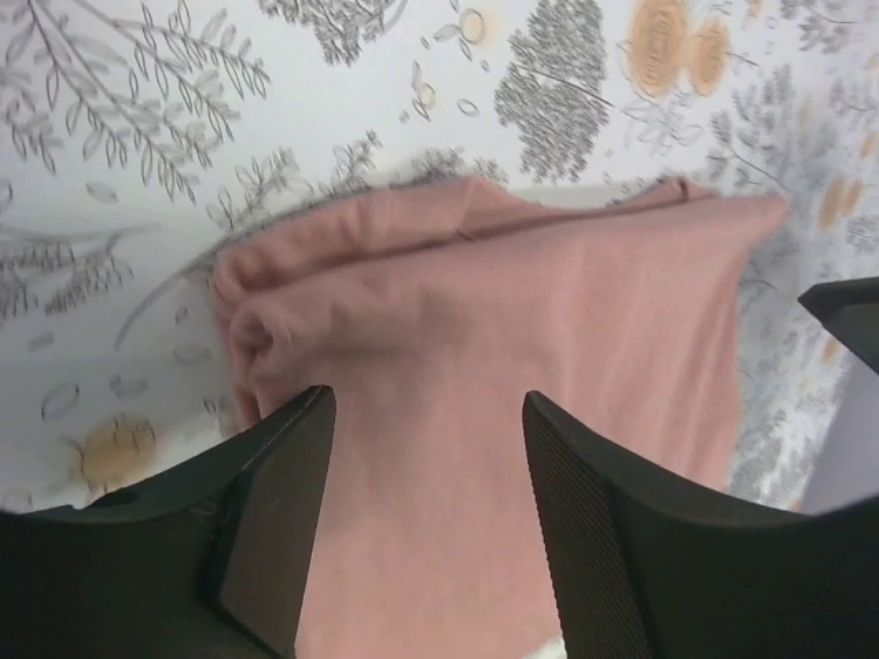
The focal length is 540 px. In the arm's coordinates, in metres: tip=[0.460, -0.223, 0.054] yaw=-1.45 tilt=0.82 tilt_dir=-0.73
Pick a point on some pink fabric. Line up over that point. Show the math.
Pink fabric: at (449, 298)
Spot straight below the gripper: (387, 377)
Offset right in the picture ≈ 0.019 m
Offset up in the picture ≈ 0.022 m
Picture right, in the arm's axes = (cos(yaw), sin(yaw)) = (cos(-1.45), sin(-1.45)) = (0.121, -0.993)
Picture up, in the arm's axes = (-sin(yaw), cos(yaw)) = (0.993, 0.121)
Move = offset right * picture right + offset up * picture up = 0.019 * (0.121, -0.993) + 0.022 * (0.993, 0.121) = (0.024, -0.016) m
New position = tip + move = (0.460, -0.223) + (0.024, -0.016) = (0.484, -0.239) m
Length of the move = sqrt(0.024^2 + (-0.016)^2) = 0.029 m
Lined up to begin with (within 0.02 m)? 0.029 >= 0.02, so no
